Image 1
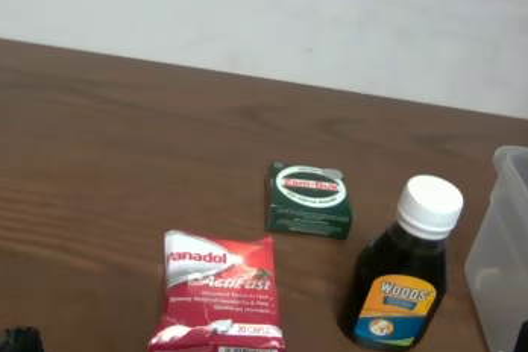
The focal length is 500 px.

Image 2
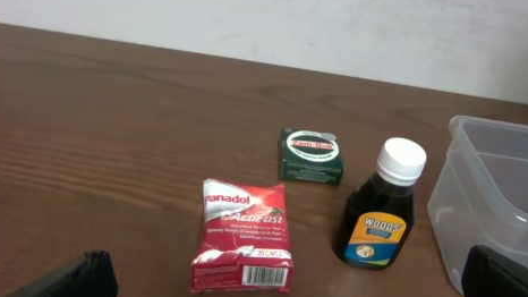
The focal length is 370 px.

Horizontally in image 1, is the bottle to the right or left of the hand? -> right
